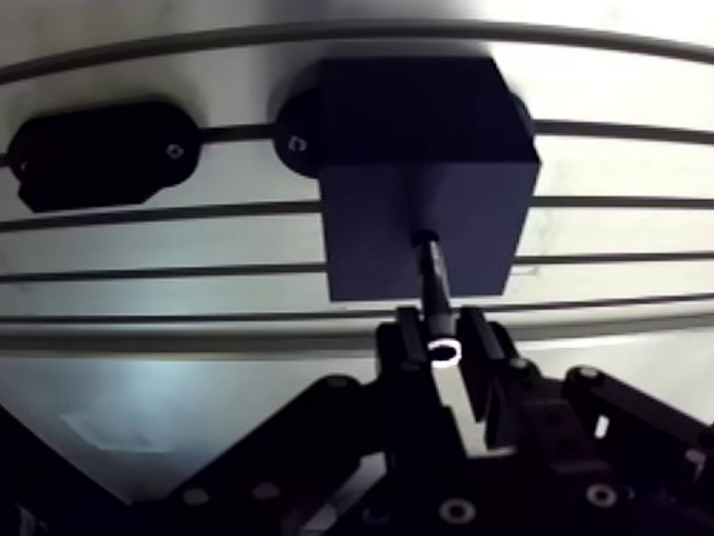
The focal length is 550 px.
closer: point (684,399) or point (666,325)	point (666,325)
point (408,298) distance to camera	9 inches
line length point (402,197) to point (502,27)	4 inches
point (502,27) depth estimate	8 inches
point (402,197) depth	7 inches
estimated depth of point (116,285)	13 inches
